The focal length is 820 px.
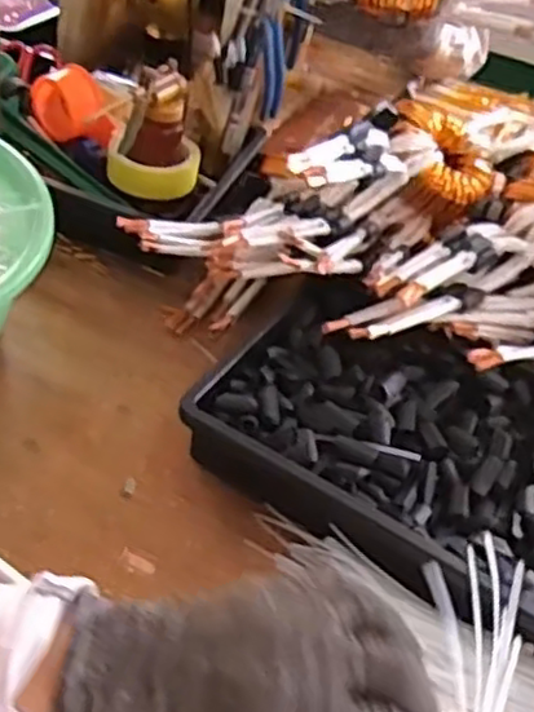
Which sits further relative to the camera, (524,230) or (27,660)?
(524,230)

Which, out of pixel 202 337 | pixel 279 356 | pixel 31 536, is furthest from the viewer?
pixel 202 337

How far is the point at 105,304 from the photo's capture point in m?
0.78

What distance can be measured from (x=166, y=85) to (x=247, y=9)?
174 millimetres

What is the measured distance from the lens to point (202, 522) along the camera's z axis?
610 millimetres

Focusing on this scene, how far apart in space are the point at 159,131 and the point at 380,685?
64.9 cm

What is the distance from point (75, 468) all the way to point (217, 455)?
116mm

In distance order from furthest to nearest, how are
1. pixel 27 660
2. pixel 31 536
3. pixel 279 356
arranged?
pixel 279 356
pixel 31 536
pixel 27 660

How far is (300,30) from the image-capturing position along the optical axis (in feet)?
3.55

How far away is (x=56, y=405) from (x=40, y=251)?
0.13 m

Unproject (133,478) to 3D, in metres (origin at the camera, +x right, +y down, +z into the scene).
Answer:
(-0.106, 0.097, 0.634)

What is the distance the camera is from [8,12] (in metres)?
1.07

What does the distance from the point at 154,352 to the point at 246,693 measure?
0.48m

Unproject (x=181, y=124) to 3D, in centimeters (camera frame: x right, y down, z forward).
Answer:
(-9.0, -23.5, 84.8)

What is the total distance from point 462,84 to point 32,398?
2.872 feet

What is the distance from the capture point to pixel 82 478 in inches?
25.04

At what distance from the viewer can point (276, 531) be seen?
610mm

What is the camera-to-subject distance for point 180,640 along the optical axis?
1.007ft

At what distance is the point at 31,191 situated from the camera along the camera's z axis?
2.218 feet

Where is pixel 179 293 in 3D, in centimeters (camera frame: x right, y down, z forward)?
(-8.7, -5.9, 79.1)

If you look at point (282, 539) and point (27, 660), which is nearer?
point (27, 660)

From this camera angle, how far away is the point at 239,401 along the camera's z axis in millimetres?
630

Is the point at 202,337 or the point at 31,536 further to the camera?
the point at 202,337
